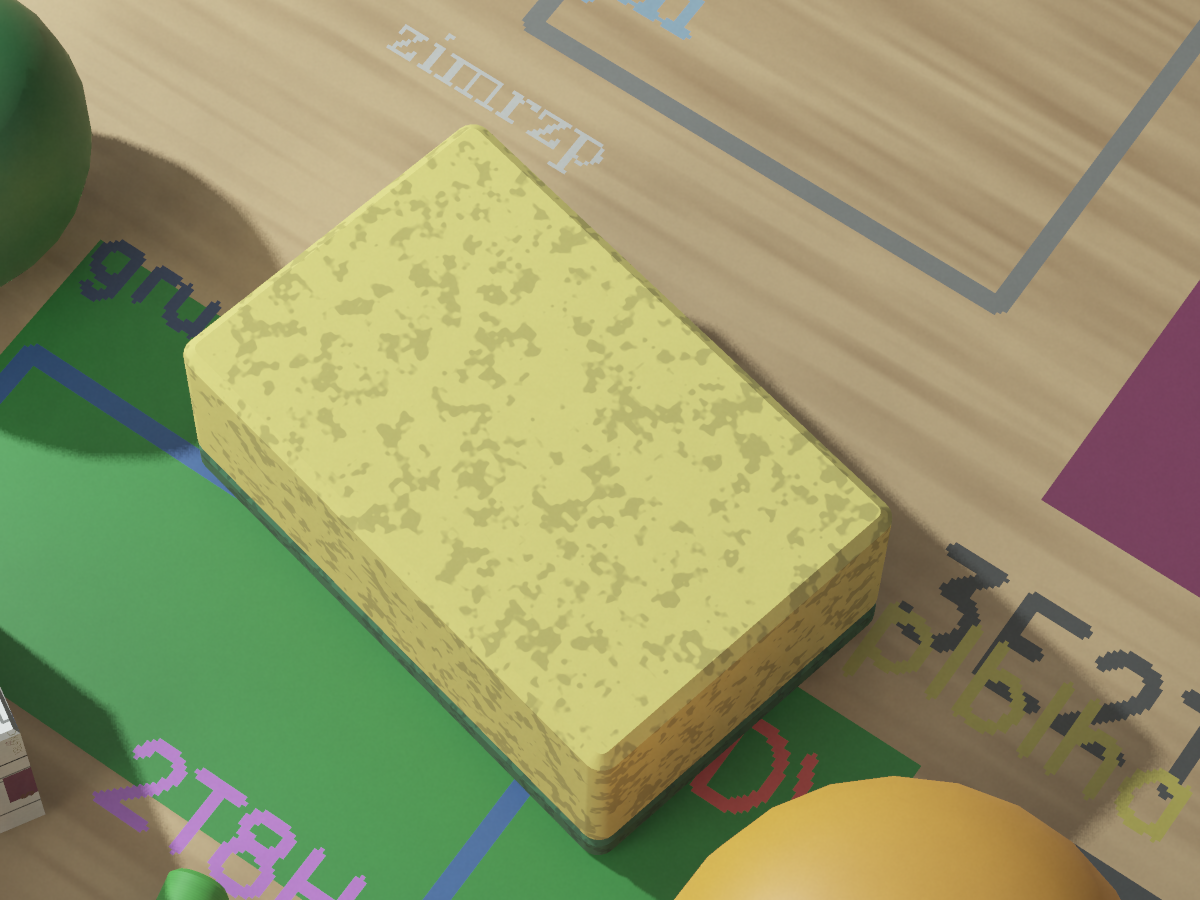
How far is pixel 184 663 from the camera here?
0.660m

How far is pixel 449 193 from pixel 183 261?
0.063 metres

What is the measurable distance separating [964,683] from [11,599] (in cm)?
16.1

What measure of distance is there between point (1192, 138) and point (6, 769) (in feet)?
0.794

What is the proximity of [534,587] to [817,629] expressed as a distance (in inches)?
1.98

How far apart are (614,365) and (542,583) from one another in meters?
0.041

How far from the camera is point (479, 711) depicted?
2.100ft

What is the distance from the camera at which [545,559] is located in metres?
0.625

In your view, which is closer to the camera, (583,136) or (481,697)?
(481,697)

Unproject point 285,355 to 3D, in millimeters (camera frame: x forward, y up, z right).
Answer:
(640, 15, -51)

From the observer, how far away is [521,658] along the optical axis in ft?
2.025

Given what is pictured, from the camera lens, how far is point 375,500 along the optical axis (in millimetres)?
629

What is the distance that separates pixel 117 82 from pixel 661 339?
12.7cm

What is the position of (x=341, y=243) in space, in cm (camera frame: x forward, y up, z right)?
(65.0, 3.4, -4.3)

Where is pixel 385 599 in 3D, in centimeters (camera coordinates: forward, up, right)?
(64.0, -2.4, -3.5)

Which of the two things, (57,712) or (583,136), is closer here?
(57,712)

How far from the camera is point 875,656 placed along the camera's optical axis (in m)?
0.662

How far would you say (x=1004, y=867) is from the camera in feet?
1.879

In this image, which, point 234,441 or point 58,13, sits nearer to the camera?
point 234,441

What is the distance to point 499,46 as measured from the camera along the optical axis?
2.344 feet

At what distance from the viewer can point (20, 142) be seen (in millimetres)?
651
